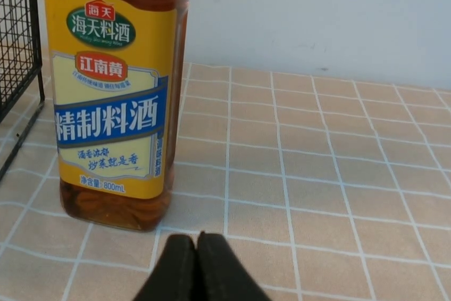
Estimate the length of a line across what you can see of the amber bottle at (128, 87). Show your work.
True size ~ 8.1 cm
Edges: (52, 87), (180, 87)
Apparent size = 180 - 52 = 128 px
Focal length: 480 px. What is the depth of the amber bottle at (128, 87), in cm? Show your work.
Distance = focal length * true size / apparent size = 480 * 8.1 / 128 = 30.4 cm
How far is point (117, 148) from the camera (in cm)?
31.9
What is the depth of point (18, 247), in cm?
33.0
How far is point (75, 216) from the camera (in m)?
0.357
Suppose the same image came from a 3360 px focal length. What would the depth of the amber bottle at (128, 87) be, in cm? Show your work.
Distance = focal length * true size / apparent size = 3360 * 8.1 / 128 = 212.6 cm
